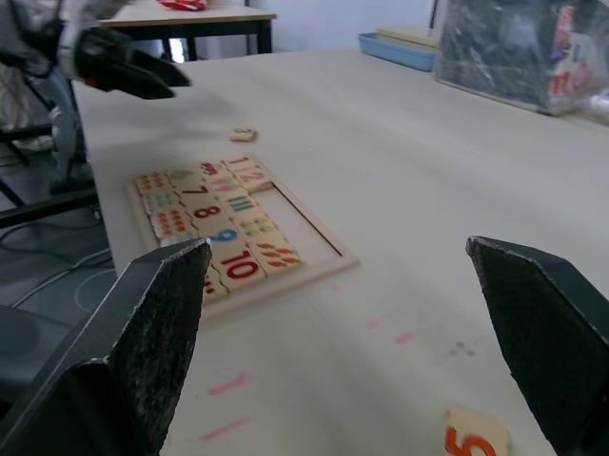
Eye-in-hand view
the board located at (228, 228) depth from viewpoint ... 11 in
the spot at (329, 369) depth (from camera) ... 7 in
the spot at (399, 178) vs the spot at (180, 358) closest ... the spot at (180, 358)
viewer distance to the spot at (259, 319) ... 8 in
the spot at (438, 78) z-depth ... 25 in
